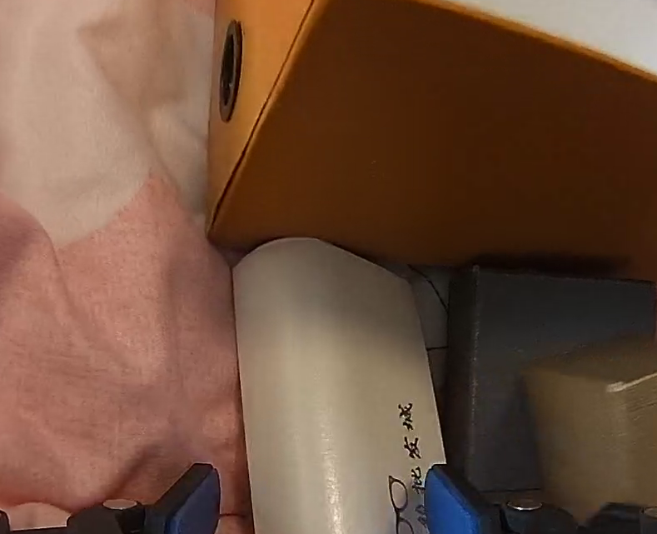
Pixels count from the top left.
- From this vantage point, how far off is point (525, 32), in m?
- Depth: 0.09 metres.
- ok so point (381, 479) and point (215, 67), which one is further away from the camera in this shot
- I'd go with point (215, 67).
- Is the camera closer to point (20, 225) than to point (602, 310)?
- yes
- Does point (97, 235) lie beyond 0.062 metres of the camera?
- yes
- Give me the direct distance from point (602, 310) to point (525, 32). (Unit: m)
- Around 0.13 metres, point to point.
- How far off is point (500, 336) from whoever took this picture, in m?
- Close to 0.19 metres.
